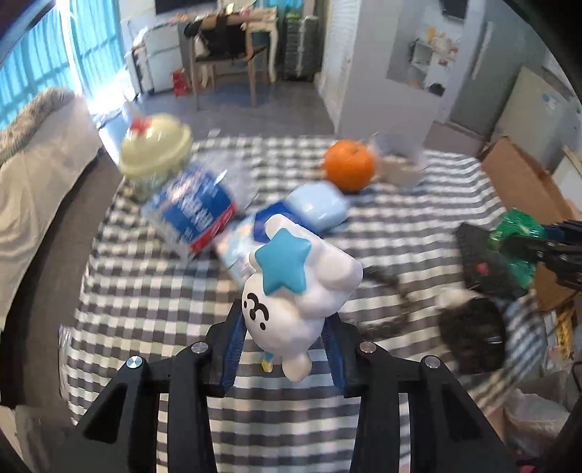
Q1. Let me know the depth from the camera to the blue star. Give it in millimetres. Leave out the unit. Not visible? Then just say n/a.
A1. 81

